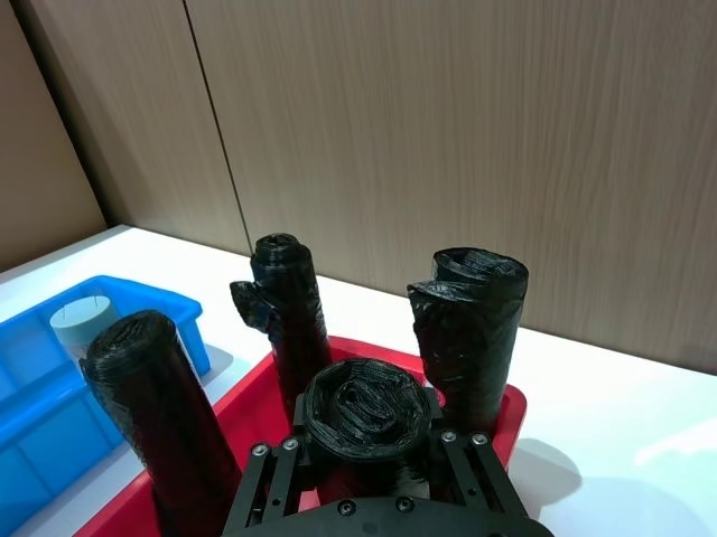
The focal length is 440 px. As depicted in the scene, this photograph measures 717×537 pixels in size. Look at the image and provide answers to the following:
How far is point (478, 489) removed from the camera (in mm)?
119

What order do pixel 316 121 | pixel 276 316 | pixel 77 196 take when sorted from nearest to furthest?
pixel 276 316 → pixel 316 121 → pixel 77 196

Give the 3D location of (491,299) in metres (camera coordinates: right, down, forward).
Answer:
(0.061, 0.014, 0.199)

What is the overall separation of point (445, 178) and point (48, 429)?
369mm

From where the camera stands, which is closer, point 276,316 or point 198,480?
point 198,480

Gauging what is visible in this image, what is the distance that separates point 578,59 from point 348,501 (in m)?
0.319

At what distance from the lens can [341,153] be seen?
0.464 m

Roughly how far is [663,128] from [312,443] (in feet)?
0.998

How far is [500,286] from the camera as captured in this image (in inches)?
7.80

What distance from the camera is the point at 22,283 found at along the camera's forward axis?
2.249 feet

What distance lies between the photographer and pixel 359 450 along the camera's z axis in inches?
5.21

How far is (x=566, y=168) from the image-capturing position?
1.110ft

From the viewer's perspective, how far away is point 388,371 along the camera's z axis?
0.499 ft

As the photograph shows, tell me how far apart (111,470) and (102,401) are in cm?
19.5

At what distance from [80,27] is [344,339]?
2.102ft

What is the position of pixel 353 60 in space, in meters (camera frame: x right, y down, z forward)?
(-0.003, -0.193, 0.406)

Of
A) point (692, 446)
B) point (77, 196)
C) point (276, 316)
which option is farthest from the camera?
point (77, 196)

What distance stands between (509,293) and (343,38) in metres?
0.312

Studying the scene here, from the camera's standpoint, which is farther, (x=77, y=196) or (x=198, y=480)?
(x=77, y=196)

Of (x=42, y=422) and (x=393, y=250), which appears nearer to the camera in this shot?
(x=42, y=422)

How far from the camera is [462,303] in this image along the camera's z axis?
8.00 inches

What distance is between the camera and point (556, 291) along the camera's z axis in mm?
392

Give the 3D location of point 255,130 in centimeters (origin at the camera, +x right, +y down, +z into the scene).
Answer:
(-12.0, -16.6, 52.5)
